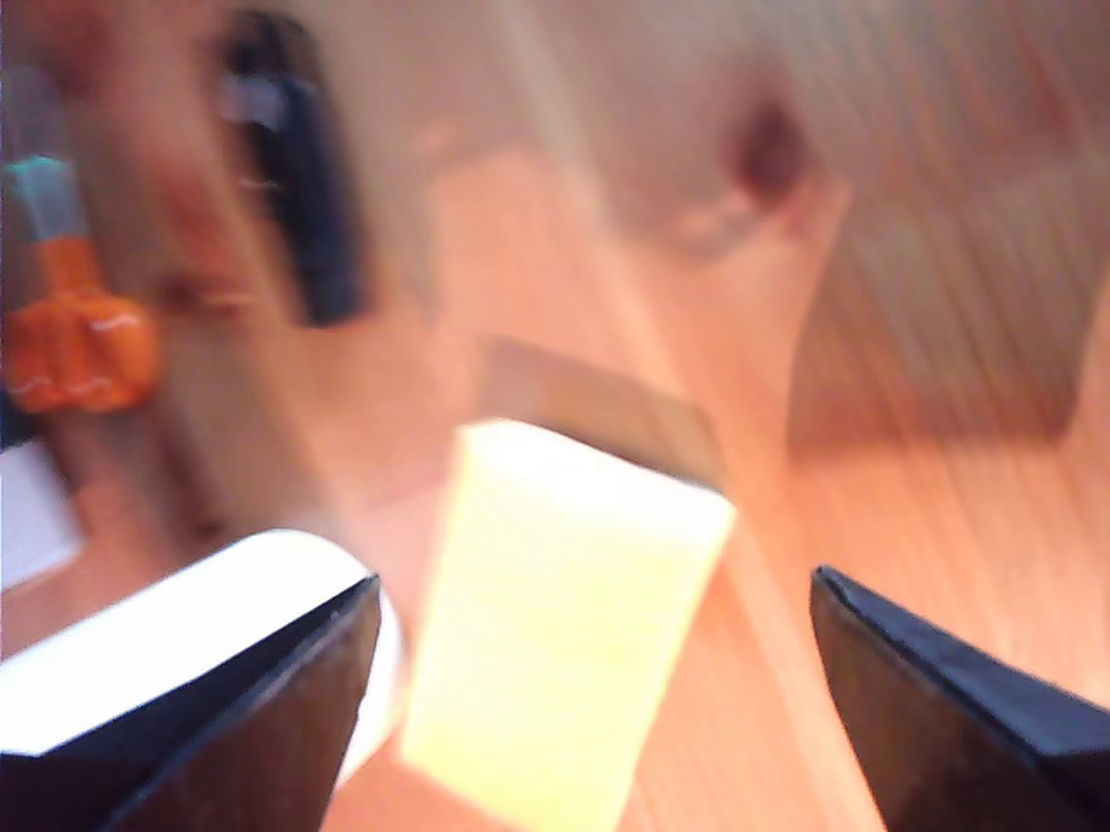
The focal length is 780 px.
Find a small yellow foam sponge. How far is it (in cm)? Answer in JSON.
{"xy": [580, 553], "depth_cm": 15.3}
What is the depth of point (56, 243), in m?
0.23
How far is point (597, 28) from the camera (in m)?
0.15
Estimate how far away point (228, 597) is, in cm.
19.0
